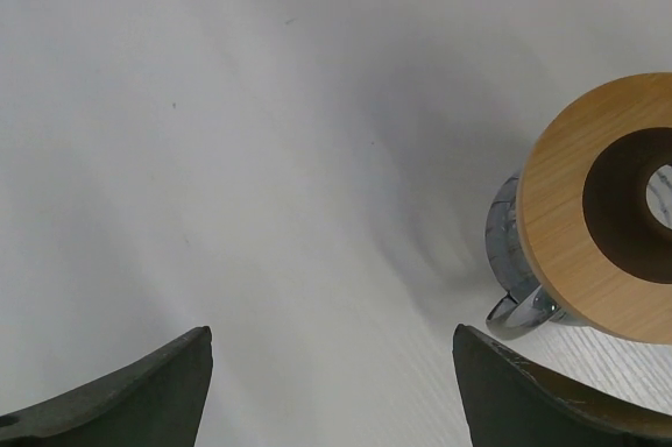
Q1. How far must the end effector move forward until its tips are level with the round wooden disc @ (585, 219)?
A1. about 0.069 meters

